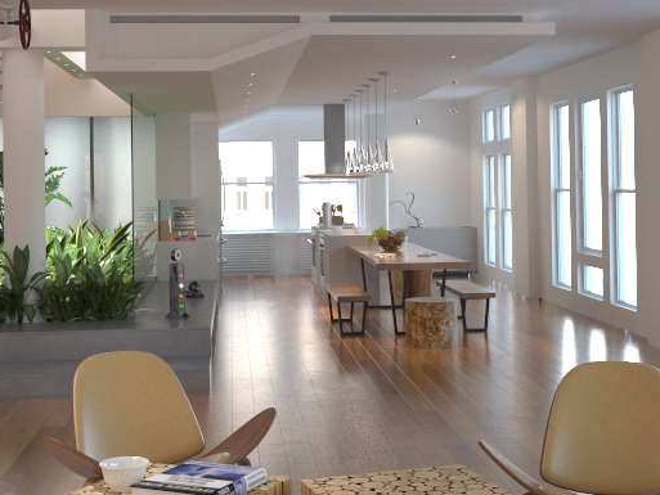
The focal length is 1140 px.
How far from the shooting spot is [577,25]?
30.0ft

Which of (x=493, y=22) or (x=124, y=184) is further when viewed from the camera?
(x=124, y=184)

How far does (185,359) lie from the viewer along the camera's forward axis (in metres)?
8.60

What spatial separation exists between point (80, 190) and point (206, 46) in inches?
225

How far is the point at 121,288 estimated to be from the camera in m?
9.42

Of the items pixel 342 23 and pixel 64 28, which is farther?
pixel 64 28

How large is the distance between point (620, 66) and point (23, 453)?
6.91m

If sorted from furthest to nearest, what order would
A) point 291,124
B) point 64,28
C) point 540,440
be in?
point 291,124, point 64,28, point 540,440

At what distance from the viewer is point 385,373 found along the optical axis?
872cm

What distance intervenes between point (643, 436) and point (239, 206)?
14189mm

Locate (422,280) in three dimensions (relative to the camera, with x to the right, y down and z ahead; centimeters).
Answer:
(107, 38, 1322)

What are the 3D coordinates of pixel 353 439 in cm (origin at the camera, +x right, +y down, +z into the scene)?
(13, 108, 654)

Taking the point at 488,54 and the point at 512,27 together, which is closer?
the point at 512,27

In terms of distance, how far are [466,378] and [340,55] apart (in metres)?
2.97

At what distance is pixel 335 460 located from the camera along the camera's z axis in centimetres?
605

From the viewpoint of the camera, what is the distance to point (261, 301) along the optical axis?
46.4 ft

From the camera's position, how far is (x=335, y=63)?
10.2 meters

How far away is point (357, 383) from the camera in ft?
27.3

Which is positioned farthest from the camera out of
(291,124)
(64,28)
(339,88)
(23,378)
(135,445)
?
(291,124)

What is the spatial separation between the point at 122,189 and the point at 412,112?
577cm

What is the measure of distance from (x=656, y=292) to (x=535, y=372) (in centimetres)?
175

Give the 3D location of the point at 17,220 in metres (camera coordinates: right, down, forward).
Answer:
(-2.50, -0.22, 9.19)

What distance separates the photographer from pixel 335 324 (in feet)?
38.5
